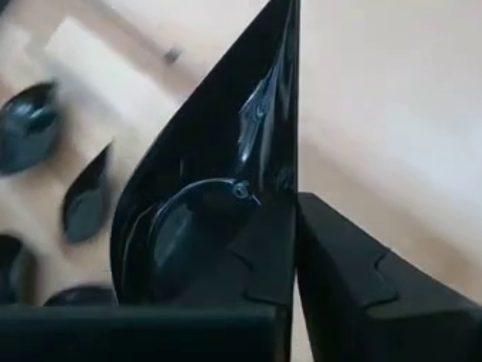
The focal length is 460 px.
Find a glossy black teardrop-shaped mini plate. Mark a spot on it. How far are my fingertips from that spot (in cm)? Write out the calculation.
Where the fingertips would meet: pixel (293, 210), depth ≈ 10.9 cm
Glossy black teardrop-shaped mini plate: pixel (27, 120), depth ≈ 43.6 cm
Ahead = object depth − fingertip depth = 43.6 − 10.9 = 32.7 cm
Right of the fingertips ≈ -22.0 cm
Down from the fingertips ≈ -2.8 cm
Distance = √(ahead² + right² + down²) = √(32.7² + (-22.0)² + (-2.8)²) = 39.5 cm
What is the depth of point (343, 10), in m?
0.368
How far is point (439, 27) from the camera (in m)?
0.333
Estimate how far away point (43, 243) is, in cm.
43.1
